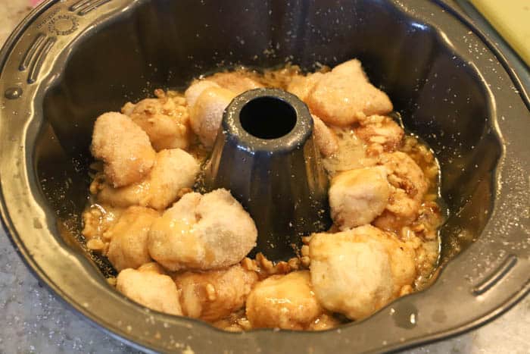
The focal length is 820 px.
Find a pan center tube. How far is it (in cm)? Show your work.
Location: (272, 169)
Opposite edges: (250, 90), (296, 254)
Apparent size = √((296 - 250)² + (254 - 90)²) = 170 px
Physical size ≈ 8.2 cm
Distance = focal length · physical size / apparent size = 820 · 8.2 / 170 = 39.6 cm
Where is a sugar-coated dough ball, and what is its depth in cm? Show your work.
Location: (202, 233)
Opposite edges: (148, 244), (253, 222)
Apparent size = √((253 - 148)² + (244 - 222)²) = 107 px
Physical size ≈ 4.9 cm
Distance = focal length · physical size / apparent size = 820 · 4.9 / 107 = 37.6 cm
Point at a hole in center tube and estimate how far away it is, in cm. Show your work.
Location: (267, 117)
Opposite edges: (239, 116), (295, 119)
Apparent size = √((295 - 239)² + (119 - 116)²) = 56 px
Physical size ≈ 2.8 cm
Distance = focal length · physical size / apparent size = 820 · 2.8 / 56 = 41.0 cm
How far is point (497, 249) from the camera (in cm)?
35.1
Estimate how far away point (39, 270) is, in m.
0.34
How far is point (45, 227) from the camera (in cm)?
34.9
